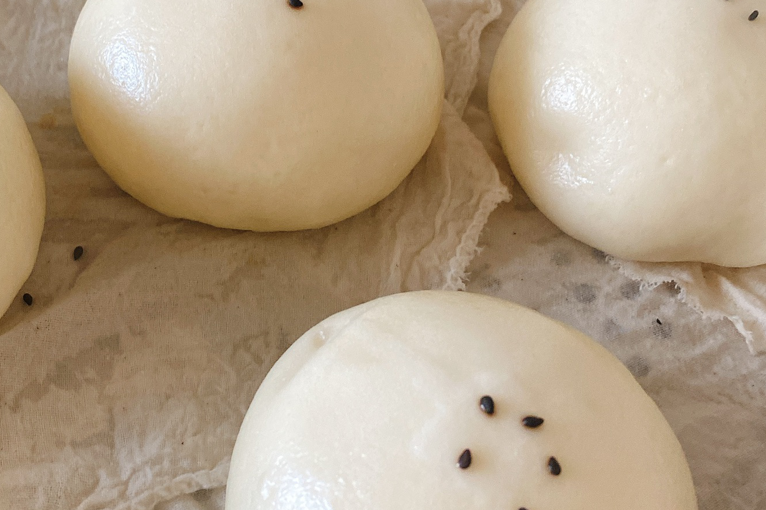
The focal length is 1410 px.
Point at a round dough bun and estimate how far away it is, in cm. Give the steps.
Location: (256, 70)
Edge pixels: (69, 56), (442, 87)
Size in the image = sqrt((442 - 69)**2 + (87 - 56)**2) = 374 px
Actual size ~ 7.9 cm
Depth = focal length * actual size / size in the image = 1410 * 7.9 / 374 = 29.8 cm
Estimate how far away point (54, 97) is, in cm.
33.4
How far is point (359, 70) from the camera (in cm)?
29.5
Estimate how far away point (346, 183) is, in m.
0.303
